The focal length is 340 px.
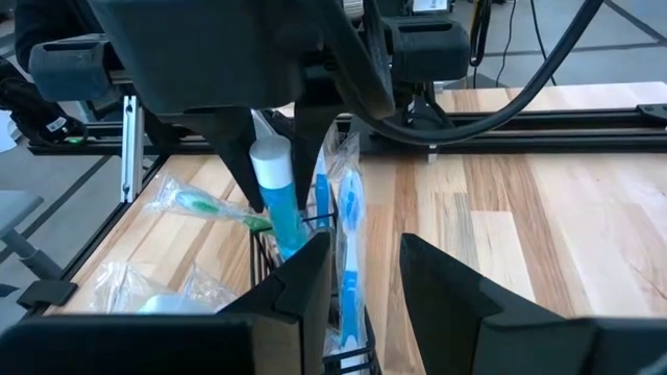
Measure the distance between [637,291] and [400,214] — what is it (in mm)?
223

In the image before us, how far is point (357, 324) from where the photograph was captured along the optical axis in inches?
8.46

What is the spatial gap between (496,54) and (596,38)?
2.649 ft

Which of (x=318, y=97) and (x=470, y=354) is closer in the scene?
(x=470, y=354)

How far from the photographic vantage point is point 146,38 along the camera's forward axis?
82 millimetres

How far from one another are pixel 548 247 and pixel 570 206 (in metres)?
0.069

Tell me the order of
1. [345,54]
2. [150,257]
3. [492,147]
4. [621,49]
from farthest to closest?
[621,49]
[492,147]
[150,257]
[345,54]

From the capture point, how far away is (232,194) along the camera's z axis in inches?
18.21

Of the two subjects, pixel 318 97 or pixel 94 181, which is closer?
pixel 318 97

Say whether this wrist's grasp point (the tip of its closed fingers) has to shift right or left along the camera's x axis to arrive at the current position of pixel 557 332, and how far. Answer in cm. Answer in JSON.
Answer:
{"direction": "right", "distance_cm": 1.7}

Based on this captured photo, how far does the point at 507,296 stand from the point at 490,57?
2.758m

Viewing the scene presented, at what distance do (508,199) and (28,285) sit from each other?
55.7cm

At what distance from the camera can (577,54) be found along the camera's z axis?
234.9 centimetres

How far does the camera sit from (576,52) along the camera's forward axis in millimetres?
2364

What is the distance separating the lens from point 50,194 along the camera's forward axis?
1.859 meters

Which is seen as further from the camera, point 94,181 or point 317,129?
point 94,181

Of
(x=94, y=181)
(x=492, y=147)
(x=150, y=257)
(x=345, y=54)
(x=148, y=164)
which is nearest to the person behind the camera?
(x=345, y=54)

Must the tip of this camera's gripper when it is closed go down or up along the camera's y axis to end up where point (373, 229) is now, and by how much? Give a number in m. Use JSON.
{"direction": "down", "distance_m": 0.029}

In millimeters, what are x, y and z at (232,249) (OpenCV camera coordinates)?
(-117, 71, 391)

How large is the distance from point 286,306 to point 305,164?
12.2 centimetres

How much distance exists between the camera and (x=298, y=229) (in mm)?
209

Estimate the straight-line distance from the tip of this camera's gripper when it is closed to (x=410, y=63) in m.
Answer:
0.075

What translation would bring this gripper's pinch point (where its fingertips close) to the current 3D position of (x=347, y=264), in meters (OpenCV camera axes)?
(-0.002, 0.026, 0.089)

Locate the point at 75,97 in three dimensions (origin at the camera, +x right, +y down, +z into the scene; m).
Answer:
(-0.107, -0.038, 0.139)

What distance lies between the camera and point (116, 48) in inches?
3.36

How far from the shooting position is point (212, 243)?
403mm

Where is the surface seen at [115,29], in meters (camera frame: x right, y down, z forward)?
(-0.053, -0.038, 0.081)
